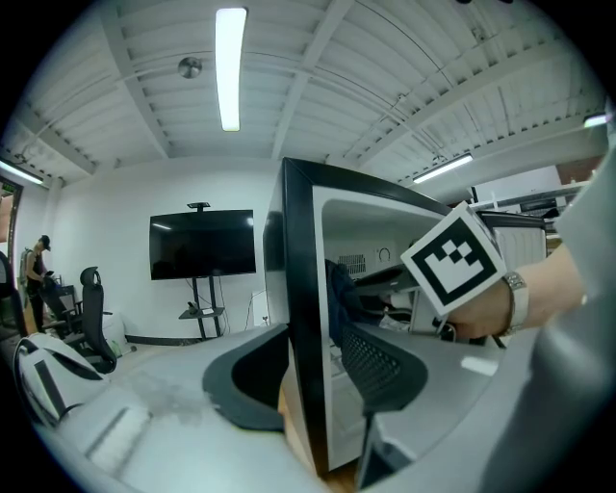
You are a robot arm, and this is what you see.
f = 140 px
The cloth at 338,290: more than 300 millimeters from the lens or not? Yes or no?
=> no
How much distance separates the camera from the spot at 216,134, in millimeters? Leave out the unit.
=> 1498
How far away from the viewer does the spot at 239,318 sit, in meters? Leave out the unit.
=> 1.706
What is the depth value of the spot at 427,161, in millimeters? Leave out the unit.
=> 2213
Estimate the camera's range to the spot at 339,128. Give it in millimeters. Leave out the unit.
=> 1707
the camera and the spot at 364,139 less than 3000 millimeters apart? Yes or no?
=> yes
